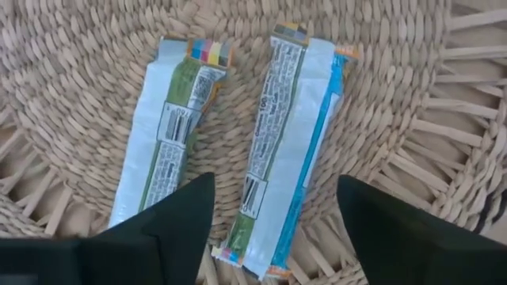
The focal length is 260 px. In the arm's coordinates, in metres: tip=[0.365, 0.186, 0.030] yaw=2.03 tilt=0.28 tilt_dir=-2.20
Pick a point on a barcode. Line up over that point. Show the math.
Barcode: at (180, 117)
Spot straight below the gripper: (278, 178)
Offset right in the picture ≈ -0.046 m
Offset up in the picture ≈ 0.028 m
Picture right, in the arm's axes = (cos(yaw), sin(yaw)) = (cos(2.03), sin(2.03)) = (-0.443, 0.896)
Picture up, in the arm's axes = (-sin(yaw), cos(yaw)) = (-0.896, -0.443)
Move = offset right * picture right + offset up * picture up = -0.046 * (-0.443, 0.896) + 0.028 * (-0.896, -0.443) = (-0.005, -0.054) m
Target = tip + move = (0.365, 0.186) + (-0.005, -0.054) = (0.360, 0.132) m
Length of the move = sqrt((-0.005)^2 + (-0.054)^2) = 0.054 m
Lined up before moving (within 0.02 m)? 0.054 >= 0.02, so no
